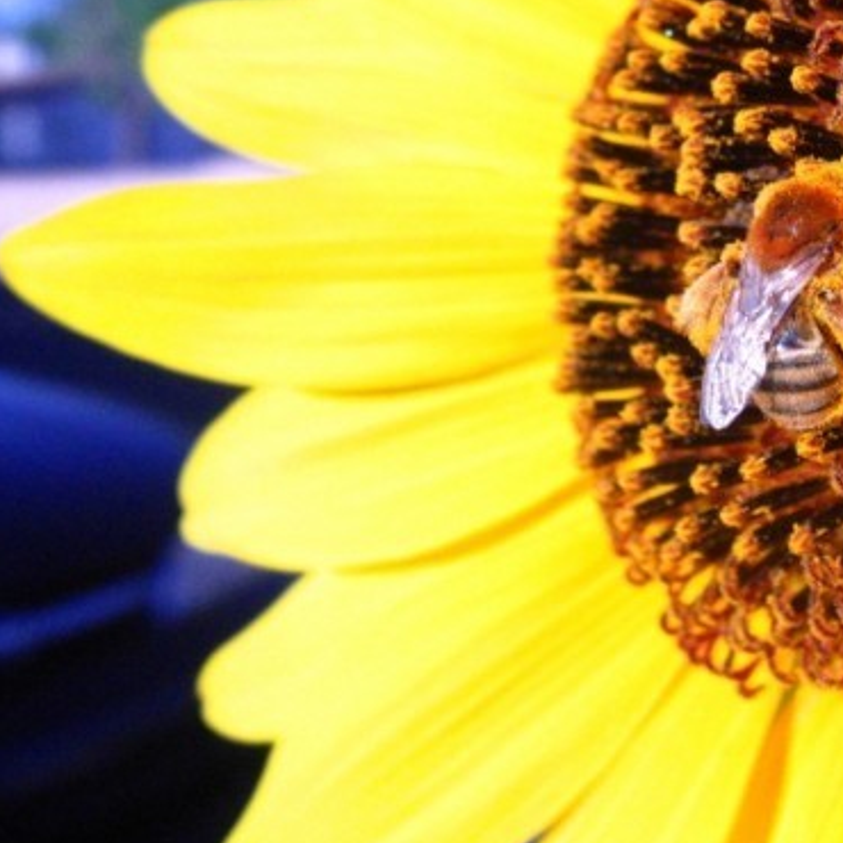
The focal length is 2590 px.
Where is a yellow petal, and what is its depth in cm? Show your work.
Pixel: (304, 274)
Opposite edges: (3, 274), (550, 274)
Span in the image = 550 - 3 = 547 px
Real span: about 3.1 cm
Depth = focal length * real span / span in the image = 2590 * 3.1 / 547 = 14.7 cm
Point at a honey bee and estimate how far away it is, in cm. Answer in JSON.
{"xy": [800, 306], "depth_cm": 11.6}
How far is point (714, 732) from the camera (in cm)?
13.3
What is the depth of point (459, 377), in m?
0.146
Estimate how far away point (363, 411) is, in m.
0.147
